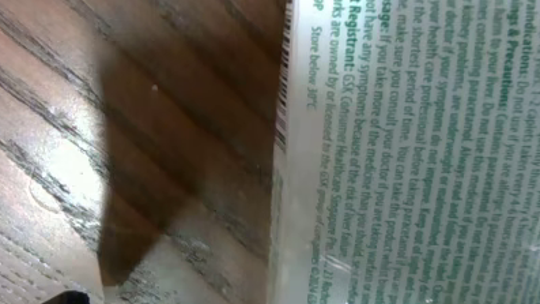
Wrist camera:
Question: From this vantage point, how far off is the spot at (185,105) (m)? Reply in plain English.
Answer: Looking through the camera, the spot at (185,105) is about 0.094 metres away.

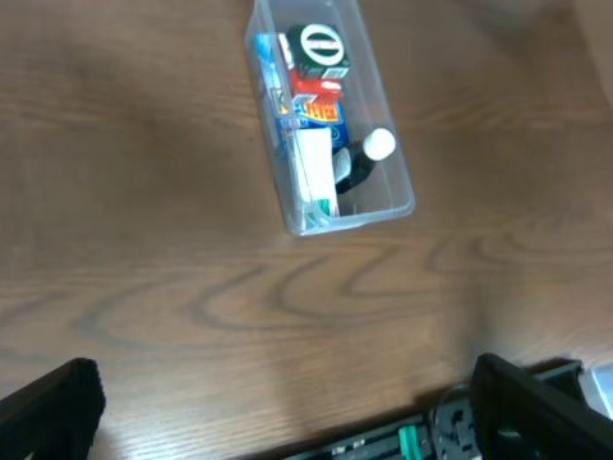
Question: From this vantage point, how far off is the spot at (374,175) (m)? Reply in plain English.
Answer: Looking through the camera, the spot at (374,175) is about 0.522 metres away.

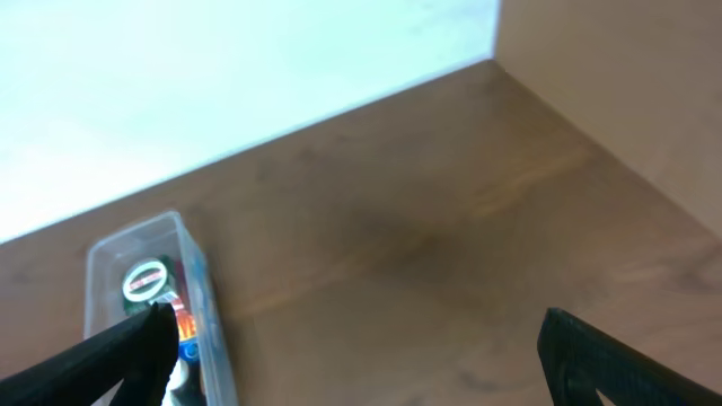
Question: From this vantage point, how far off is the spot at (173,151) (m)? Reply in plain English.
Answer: Looking through the camera, the spot at (173,151) is about 0.665 metres away.

